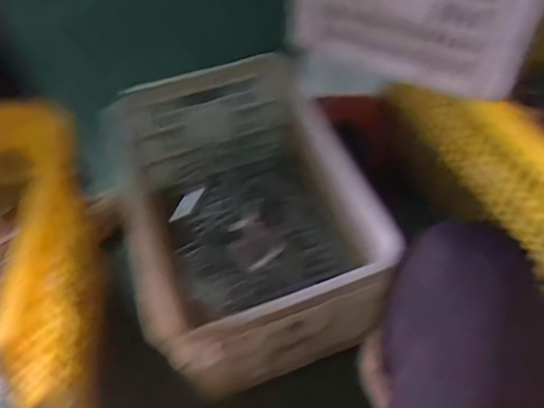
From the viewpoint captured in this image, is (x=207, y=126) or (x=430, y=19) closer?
(x=430, y=19)

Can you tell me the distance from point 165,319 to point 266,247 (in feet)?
0.851

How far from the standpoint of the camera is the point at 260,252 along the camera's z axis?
0.853 metres

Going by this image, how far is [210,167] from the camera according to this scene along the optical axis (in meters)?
1.046

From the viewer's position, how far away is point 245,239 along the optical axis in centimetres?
85.1

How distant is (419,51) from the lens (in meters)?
0.599

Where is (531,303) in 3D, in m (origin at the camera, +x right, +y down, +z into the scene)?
(0.376, 0.144, 0.666)

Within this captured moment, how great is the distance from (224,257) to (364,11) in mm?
467

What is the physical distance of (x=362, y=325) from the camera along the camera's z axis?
2.653 feet

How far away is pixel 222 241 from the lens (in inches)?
33.40

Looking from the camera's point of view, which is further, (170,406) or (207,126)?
(207,126)

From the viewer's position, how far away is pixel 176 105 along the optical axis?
3.116 feet

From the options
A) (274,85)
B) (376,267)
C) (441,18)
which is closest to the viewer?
(441,18)

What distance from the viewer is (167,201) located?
106.0 centimetres

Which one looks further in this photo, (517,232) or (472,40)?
(517,232)

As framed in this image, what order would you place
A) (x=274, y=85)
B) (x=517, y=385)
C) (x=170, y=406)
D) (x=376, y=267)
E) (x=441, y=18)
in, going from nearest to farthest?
(x=441, y=18) → (x=376, y=267) → (x=517, y=385) → (x=170, y=406) → (x=274, y=85)

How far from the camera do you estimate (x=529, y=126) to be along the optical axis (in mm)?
572

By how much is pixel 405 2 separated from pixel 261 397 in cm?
68.4

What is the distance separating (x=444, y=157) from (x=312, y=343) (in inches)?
15.49

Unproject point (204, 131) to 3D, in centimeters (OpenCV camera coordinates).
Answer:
(-13.9, -15.0, 99.3)

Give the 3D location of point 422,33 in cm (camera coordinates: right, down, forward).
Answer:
(18.8, -21.3, 58.2)

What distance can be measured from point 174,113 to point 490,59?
0.607 metres

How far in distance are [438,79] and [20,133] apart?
25.69 inches
